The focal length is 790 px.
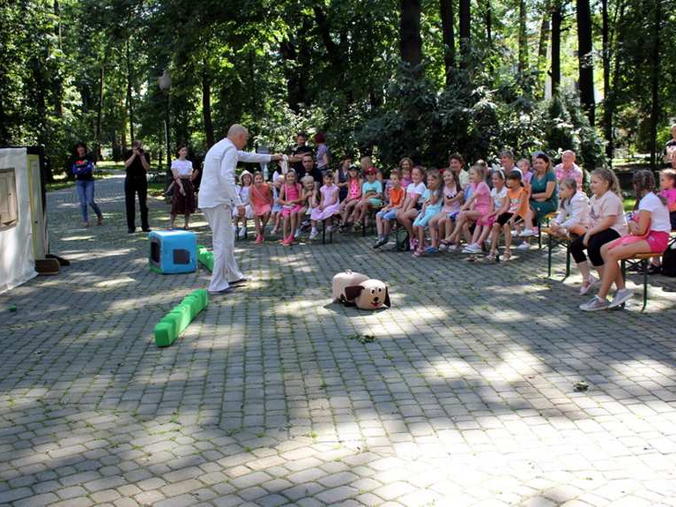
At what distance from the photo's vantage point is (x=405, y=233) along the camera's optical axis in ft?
45.9

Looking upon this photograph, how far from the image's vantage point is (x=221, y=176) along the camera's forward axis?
1056 cm

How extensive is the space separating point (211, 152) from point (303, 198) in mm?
5219

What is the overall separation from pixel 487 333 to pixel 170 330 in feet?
10.2

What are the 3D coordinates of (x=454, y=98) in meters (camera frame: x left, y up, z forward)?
(-2.47, 3.30, 16.69)

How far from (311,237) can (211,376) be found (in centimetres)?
942

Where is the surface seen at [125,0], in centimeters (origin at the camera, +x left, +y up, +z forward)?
(645, 769, 2406)

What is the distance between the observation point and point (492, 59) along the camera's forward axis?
1810cm

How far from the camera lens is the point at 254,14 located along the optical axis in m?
23.2

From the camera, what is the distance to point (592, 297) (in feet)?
31.0

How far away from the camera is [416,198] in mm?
14045

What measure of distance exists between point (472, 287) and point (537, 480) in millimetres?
5991

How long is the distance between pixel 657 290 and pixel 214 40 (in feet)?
56.2

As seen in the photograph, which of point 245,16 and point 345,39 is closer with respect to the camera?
point 245,16

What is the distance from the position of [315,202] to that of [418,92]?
138 inches

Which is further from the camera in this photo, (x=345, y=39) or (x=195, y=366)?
(x=345, y=39)

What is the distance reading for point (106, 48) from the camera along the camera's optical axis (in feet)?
88.6

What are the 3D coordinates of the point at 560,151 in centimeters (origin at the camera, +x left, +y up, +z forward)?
(-502, 230, 1764)

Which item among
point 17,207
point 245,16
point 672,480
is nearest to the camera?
point 672,480

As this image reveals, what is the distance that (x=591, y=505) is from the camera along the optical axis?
4052mm

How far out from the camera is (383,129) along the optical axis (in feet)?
56.1

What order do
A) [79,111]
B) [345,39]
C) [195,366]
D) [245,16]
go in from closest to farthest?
[195,366] → [245,16] → [345,39] → [79,111]

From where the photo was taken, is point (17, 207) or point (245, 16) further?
point (245, 16)
